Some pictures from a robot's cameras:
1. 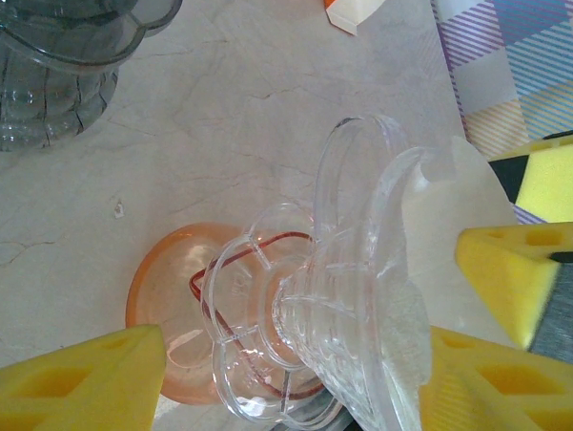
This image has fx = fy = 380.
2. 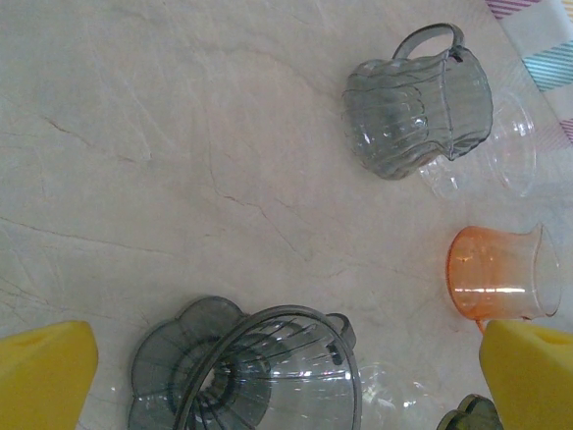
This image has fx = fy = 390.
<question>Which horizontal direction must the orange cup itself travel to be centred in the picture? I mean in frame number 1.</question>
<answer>right</answer>
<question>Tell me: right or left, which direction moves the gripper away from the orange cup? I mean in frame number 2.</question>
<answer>left</answer>
